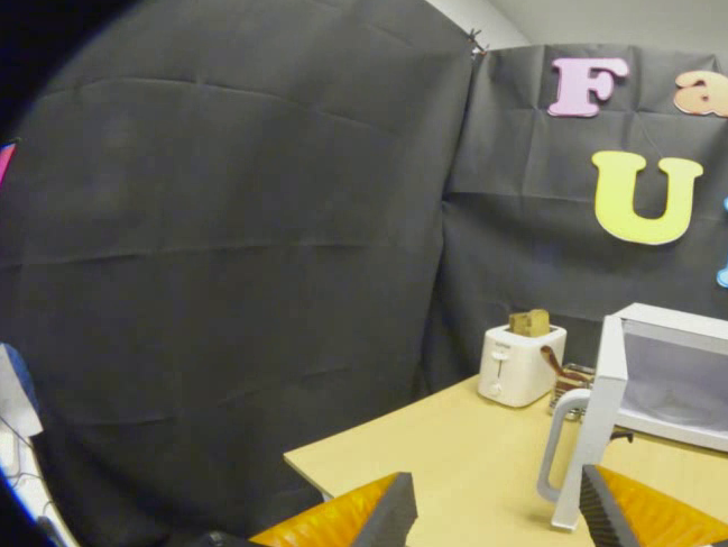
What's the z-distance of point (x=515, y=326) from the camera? 78.2cm
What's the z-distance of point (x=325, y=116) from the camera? 92.3cm
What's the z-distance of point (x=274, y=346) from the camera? 90.7cm
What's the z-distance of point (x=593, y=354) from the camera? 91.8cm
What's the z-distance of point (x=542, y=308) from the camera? 105.5cm
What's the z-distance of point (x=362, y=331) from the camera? 108.5cm
